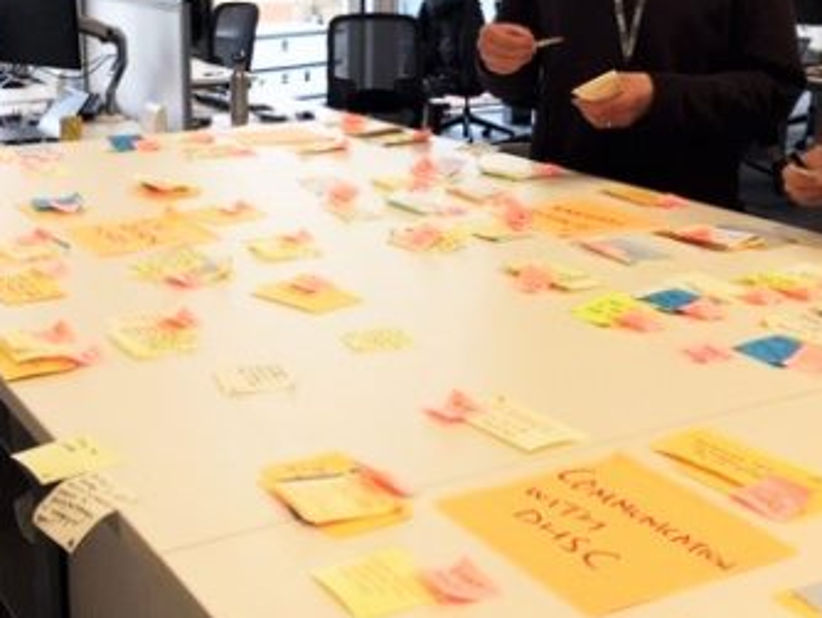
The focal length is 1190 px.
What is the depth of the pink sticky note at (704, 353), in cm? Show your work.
Endpoints: (683, 355), (729, 352)
Real size ≈ 5.7 cm
Size in pixels = √((729 − 683)² + (355 − 352)²) = 46 px
Depth = focal length × real size ÷ size in pixels = 1190 × 5.7 ÷ 46 = 147.5 cm
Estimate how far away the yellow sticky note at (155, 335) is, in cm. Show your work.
Endpoints: (113, 343), (198, 325)
Real size ≈ 11.2 cm
Size in pixels = √((198 − 113)² + (343 − 325)²) = 87 px
Depth = focal length × real size ÷ size in pixels = 1190 × 11.2 ÷ 87 = 153.2 cm
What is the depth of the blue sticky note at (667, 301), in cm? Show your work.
Endpoints: (640, 298), (702, 298)
Real size ≈ 8.6 cm
Size in pixels = 702 − 640 = 62 px
Depth = focal length × real size ÷ size in pixels = 1190 × 8.6 ÷ 62 = 165.1 cm
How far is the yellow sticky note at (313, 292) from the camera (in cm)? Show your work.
Endpoints: (255, 293), (357, 303)
Real size ≈ 14.7 cm
Size in pixels = √((357 − 255)² + (303 − 293)²) = 102 px
Depth = focal length × real size ÷ size in pixels = 1190 × 14.7 ÷ 102 = 171.5 cm
